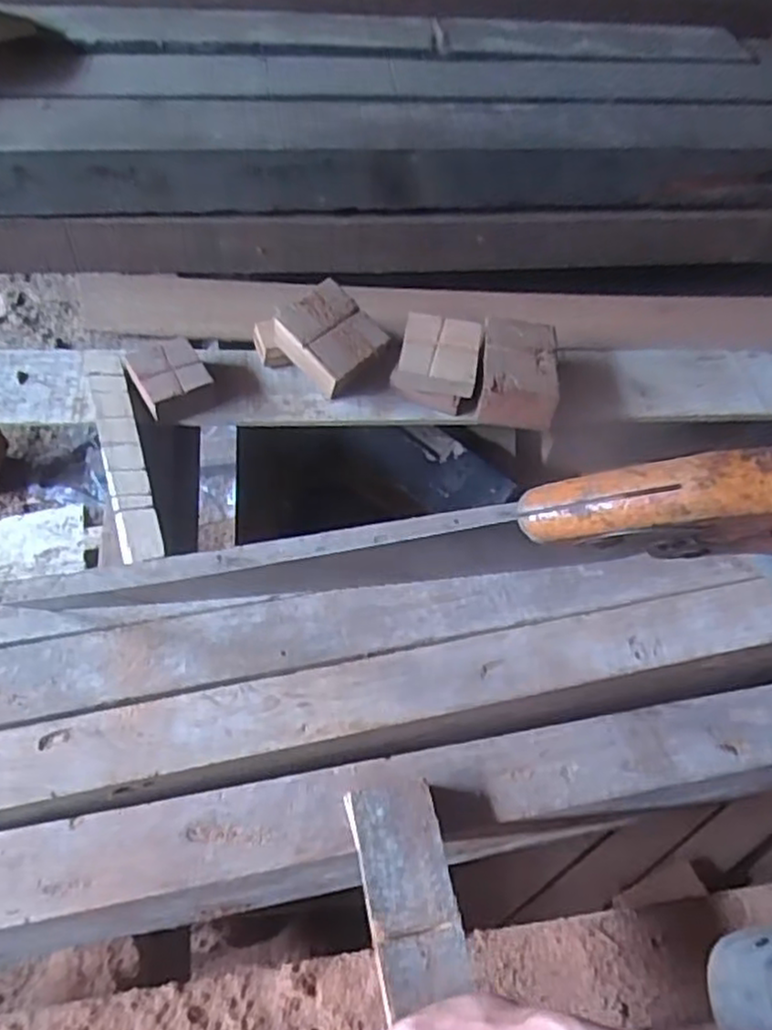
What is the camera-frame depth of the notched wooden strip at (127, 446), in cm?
73.4
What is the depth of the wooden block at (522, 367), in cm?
81.8
